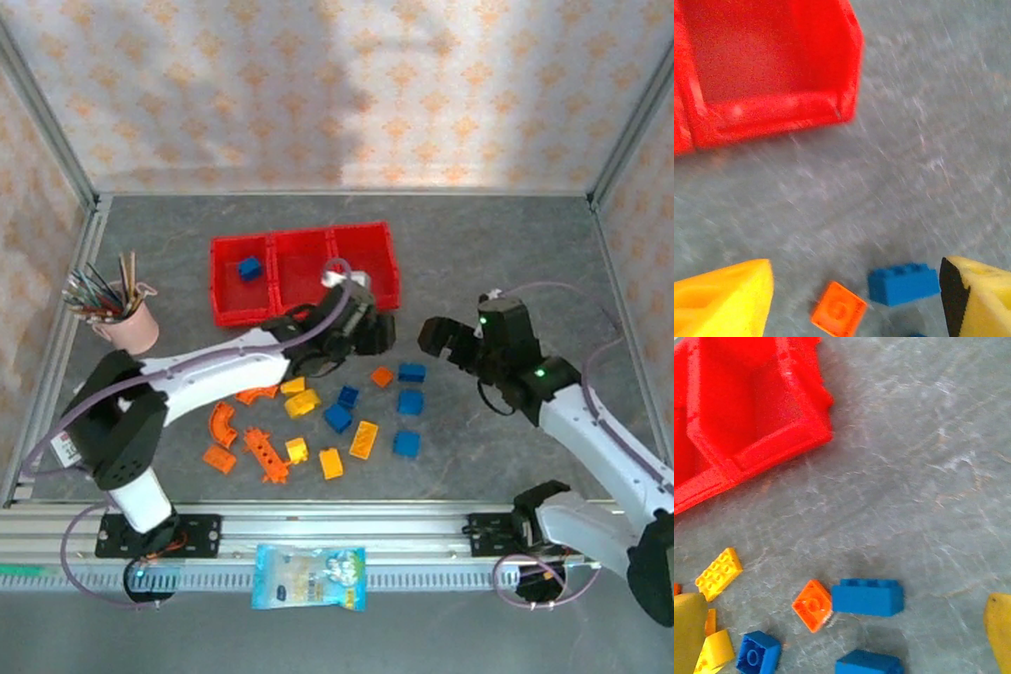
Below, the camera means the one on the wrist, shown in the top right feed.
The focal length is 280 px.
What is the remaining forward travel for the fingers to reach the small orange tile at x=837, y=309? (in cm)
6.9 cm

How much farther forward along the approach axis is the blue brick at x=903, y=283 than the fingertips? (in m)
0.080 m

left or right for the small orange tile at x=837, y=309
left

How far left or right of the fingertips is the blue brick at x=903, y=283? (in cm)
3.7 cm to the right

